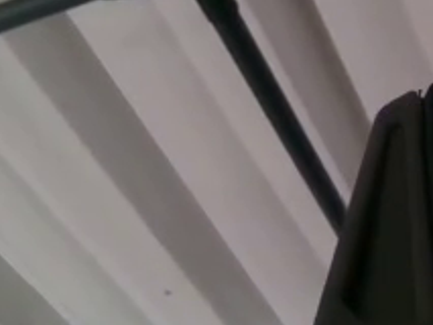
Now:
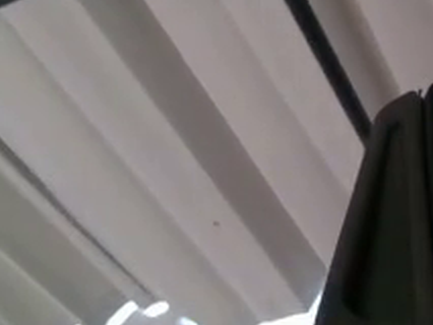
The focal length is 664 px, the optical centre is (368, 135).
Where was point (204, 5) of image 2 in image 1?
[165, 45]
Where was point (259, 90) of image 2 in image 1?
[227, 142]
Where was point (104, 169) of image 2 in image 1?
[52, 216]
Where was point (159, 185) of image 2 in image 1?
[113, 237]
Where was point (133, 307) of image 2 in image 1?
out of view
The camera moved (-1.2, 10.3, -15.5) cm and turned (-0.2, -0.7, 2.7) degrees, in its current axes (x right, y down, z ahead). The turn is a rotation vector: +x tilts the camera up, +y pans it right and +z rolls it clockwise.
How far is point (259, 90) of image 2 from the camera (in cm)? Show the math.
Match in image 1: (227, 142)
Lens distortion: small
Corrected for the turn = (227, 142) rotated by (0.2, 0.7, -2.7) degrees = (236, 146)
Disparity in y = 146 - 90 = 56 px
Pixels from centre = 146 - 135 = 11 px
Depth = (focal length × move down - pixels from centre × move ahead) / disparity = (664 × 10.3 - 11 × (-15.5)) / 56 = (6839.2 - (-170.5)) / 56 = 7009.7 / 56 = 125.2 cm
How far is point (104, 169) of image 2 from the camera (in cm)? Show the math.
Match in image 1: (52, 216)
Lens distortion: small
Corrected for the turn = (52, 216) rotated by (0.2, 0.7, -2.7) degrees = (66, 228)
Disparity in y = 228 - 169 = 59 px
Pixels from centre = 228 - 135 = 93 px
Depth = (focal length × move down - pixels from centre × move ahead) / disparity = (664 × 10.3 - 93 × (-15.5)) / 59 = (6839.2 - (-1441.5)) / 59 = 8280.7 / 59 = 140.4 cm
